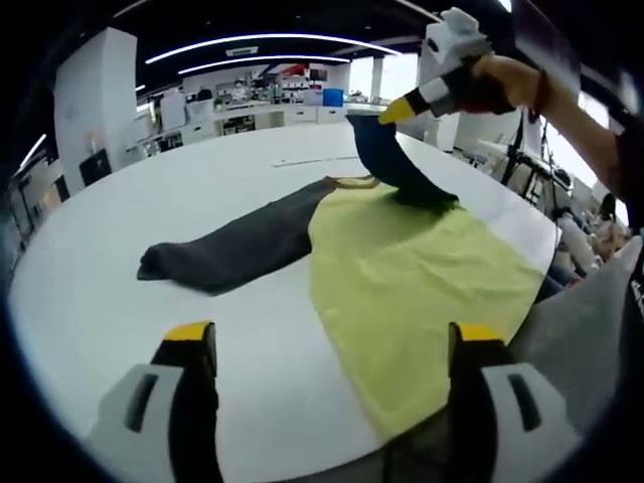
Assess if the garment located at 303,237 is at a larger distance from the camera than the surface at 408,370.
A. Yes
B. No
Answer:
A
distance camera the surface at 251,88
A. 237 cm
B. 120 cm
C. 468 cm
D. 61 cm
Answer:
C
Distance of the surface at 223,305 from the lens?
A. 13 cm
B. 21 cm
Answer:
B
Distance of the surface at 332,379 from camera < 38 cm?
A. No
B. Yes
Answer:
B
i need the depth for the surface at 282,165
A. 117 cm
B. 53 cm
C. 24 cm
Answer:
B
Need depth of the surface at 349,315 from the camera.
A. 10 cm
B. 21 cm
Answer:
B
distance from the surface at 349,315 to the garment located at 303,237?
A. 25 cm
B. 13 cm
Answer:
B
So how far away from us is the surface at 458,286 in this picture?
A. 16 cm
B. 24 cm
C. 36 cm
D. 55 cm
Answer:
B
